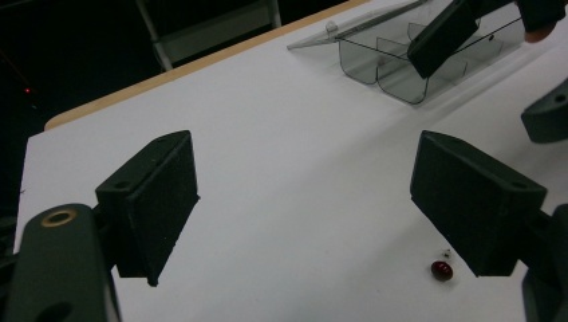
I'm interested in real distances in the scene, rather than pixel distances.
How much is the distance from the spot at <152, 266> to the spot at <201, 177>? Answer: 19.9 cm
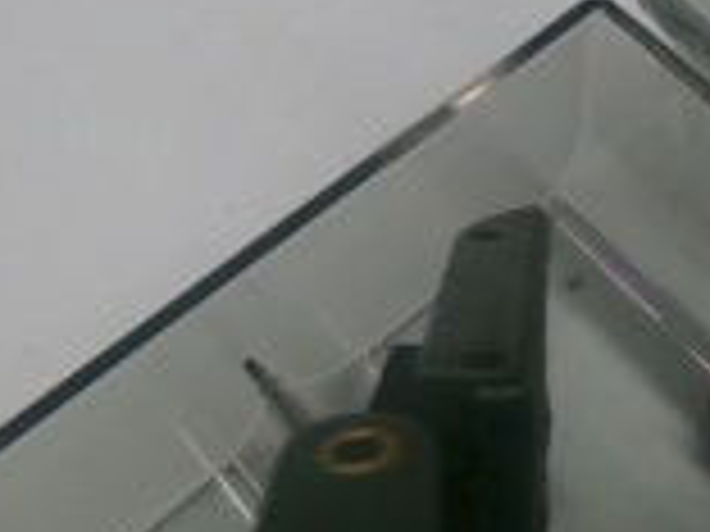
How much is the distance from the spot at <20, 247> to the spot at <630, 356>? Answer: 9.9 cm
